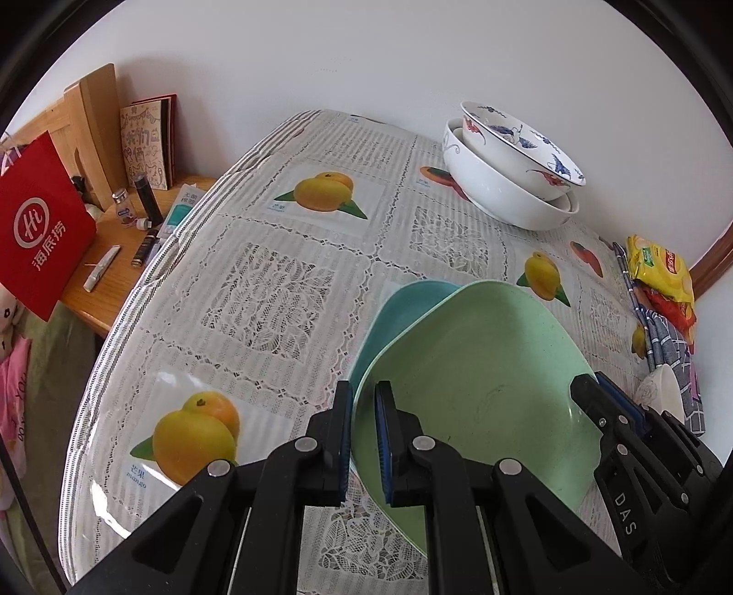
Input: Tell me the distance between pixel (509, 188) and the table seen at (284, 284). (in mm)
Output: About 226 mm.
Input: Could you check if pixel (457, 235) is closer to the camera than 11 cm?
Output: No.
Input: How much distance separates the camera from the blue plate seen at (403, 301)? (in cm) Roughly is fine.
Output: About 16 cm.
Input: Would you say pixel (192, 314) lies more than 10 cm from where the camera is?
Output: Yes.
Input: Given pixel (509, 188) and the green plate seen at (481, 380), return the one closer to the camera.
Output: The green plate seen at (481, 380).
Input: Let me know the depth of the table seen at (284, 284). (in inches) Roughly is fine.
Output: About 8 in.
